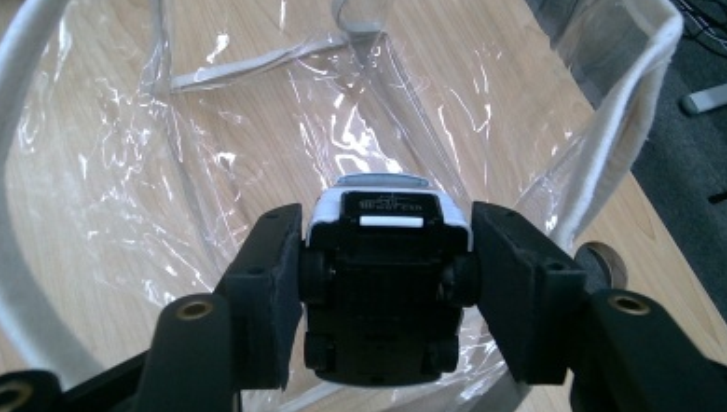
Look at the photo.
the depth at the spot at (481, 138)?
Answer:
Roughly 34.1 cm.
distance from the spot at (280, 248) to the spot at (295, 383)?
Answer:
They're about 19.9 cm apart.
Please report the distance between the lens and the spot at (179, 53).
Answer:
The camera is 30.6 cm from the spot at (179, 53).
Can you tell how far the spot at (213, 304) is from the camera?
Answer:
Roughly 6.7 cm from the viewpoint.
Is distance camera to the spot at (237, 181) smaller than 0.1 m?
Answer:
nope
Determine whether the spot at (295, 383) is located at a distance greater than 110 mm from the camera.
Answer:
yep
